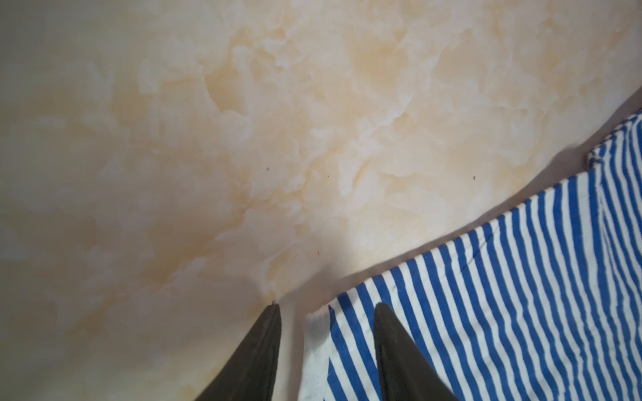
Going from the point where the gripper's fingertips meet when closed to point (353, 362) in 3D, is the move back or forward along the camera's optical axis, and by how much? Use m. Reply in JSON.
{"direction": "forward", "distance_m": 0.022}

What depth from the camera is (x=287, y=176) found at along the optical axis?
0.352 feet

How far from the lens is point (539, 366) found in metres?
0.140

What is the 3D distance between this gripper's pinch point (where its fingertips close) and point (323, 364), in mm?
36

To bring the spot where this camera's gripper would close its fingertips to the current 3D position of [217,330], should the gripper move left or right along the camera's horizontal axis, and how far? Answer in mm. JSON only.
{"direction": "left", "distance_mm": 48}

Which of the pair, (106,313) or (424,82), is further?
(424,82)

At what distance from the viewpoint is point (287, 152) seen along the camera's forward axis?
107 mm

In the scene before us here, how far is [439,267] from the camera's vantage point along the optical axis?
12.4cm

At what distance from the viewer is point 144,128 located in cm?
9.5

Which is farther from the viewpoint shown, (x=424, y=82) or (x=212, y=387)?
(x=424, y=82)

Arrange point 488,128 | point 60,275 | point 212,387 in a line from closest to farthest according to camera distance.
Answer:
1. point 212,387
2. point 60,275
3. point 488,128

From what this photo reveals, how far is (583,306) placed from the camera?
14.6 cm

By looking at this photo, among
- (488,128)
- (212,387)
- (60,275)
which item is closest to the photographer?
(212,387)

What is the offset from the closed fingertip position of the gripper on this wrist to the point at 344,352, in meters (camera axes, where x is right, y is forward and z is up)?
(0.012, 0.021, -0.026)

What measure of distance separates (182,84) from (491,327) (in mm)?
202

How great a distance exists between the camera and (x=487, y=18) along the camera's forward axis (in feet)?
0.409

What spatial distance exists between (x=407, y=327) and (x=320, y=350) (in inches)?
1.91

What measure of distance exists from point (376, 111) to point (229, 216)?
8.6cm

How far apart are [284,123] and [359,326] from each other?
103mm

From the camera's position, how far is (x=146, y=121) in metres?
0.095

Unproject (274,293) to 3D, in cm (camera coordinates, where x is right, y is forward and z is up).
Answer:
(-2.3, 10.8, -4.5)

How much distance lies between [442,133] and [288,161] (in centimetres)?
8.5

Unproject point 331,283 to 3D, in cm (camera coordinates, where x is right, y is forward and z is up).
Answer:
(0.4, 11.3, -4.3)

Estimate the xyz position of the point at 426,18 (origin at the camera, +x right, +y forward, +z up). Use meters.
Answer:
(0.054, 0.118, 0.086)

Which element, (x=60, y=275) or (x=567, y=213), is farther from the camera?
(x=567, y=213)

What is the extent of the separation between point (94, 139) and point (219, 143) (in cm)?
4.8

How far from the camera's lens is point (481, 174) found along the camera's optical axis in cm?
12.8
